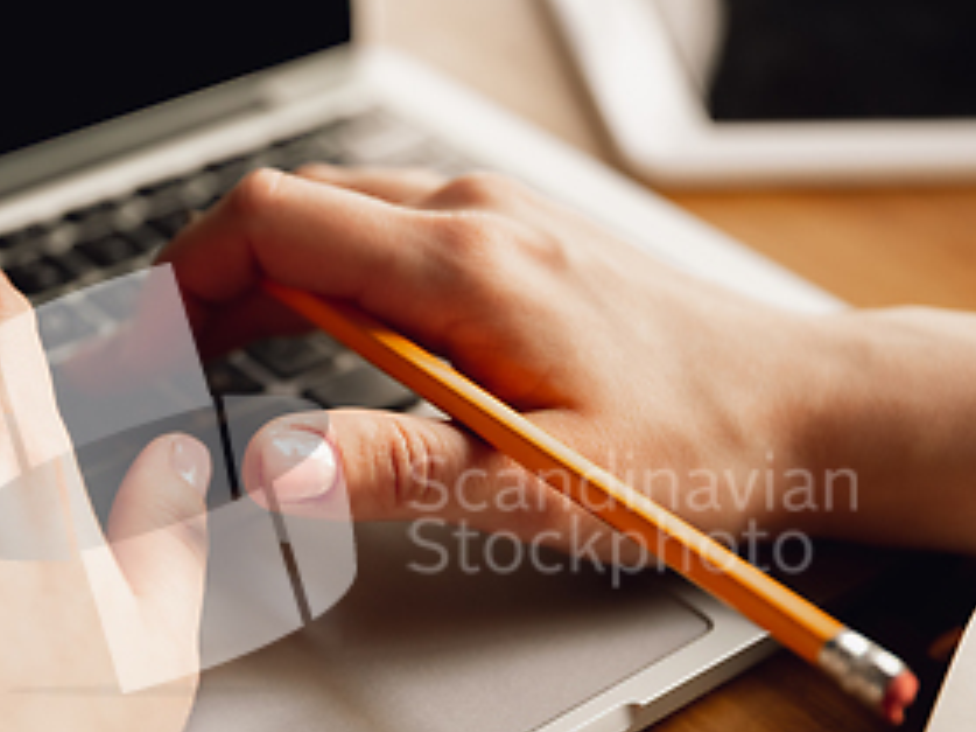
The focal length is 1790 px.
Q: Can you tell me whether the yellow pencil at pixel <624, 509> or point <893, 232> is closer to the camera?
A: Depth-wise, of the yellow pencil at pixel <624, 509> and point <893, 232>, the nearer is the yellow pencil at pixel <624, 509>.
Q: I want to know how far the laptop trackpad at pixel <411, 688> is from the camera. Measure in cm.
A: Seen from the camera, the laptop trackpad at pixel <411, 688> lies at a depth of 33.6 cm.
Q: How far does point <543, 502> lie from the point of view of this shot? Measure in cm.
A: As far as I can tell, point <543, 502> is 35.1 cm from the camera.
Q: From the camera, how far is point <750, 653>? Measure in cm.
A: Point <750, 653> has a depth from the camera of 35.1 cm.
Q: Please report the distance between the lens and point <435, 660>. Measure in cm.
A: The distance between the lens and point <435, 660> is 34.2 cm.
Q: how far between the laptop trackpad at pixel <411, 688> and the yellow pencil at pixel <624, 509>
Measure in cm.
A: The estimated distance from the yellow pencil at pixel <624, 509> to the laptop trackpad at pixel <411, 688> is 5.2 cm.
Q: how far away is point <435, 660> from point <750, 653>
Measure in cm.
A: Taking depth into account, point <750, 653> and point <435, 660> are 6.3 cm apart.
